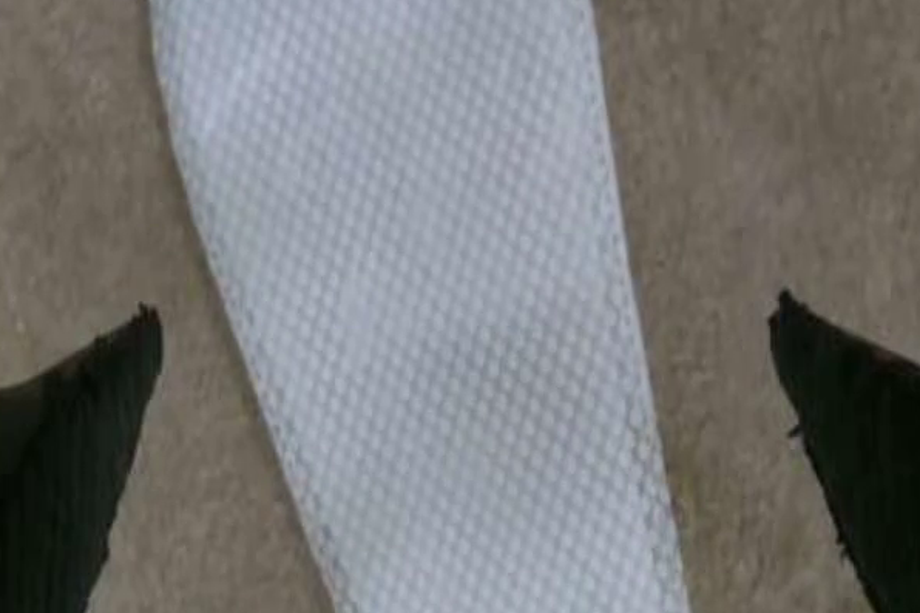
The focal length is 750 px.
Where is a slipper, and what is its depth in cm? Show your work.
Location: (409, 247)
Edges: (237, 342), (630, 274)
Apparent size = √((630 - 237)² + (342 - 274)²) = 399 px
Actual size ≈ 10.6 cm
Distance from the camera = focal length · actual size / apparent size = 750 · 10.6 / 399 = 19.9 cm
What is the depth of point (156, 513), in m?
0.208
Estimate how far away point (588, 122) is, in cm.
19.9
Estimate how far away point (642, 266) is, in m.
0.206
